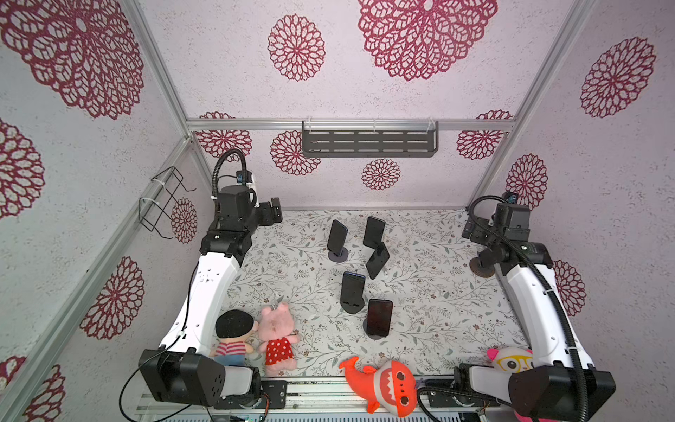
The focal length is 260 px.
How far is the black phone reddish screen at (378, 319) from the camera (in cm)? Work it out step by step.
Edges: (366, 316), (391, 322)
Real size ≈ 7.9 cm
Apparent size = √((391 - 366)² + (322 - 316)²) = 26 px
Depth = focal length × real size / apparent size = 260 × 7.9 / 26 = 79.0 cm
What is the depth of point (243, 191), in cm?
55.1
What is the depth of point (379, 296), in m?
0.957
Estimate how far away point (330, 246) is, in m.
1.017
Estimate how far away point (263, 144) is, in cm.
102.5
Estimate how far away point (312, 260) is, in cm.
105.9
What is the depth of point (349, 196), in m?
1.243
